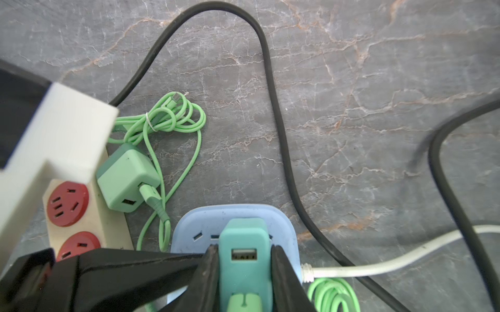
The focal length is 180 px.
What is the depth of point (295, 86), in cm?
19.0
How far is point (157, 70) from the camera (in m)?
0.211
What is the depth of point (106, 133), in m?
0.069
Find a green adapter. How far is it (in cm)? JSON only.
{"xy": [127, 170], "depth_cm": 15.0}
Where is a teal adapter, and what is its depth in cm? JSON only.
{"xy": [243, 237], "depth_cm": 8.5}
